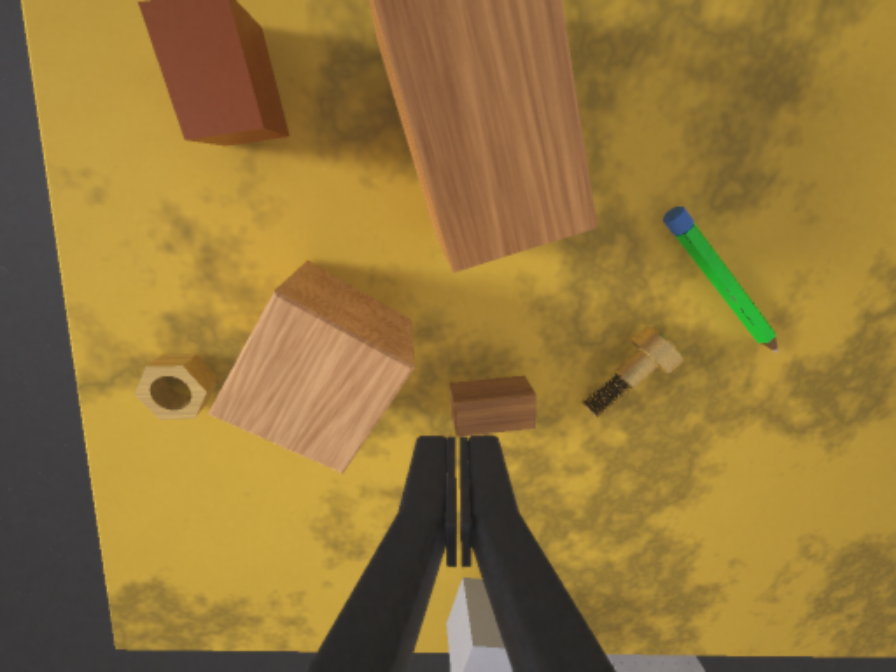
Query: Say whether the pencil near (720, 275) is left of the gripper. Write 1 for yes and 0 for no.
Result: 0
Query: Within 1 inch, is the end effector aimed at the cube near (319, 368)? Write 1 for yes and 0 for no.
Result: 0
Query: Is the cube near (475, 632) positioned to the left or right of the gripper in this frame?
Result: Should be right.
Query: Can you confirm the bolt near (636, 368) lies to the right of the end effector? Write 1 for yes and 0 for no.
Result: 1
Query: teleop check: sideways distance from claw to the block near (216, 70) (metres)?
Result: Approximately 0.073 metres to the left.
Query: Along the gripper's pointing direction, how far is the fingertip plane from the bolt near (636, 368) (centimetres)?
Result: About 8.7 centimetres, forward only.
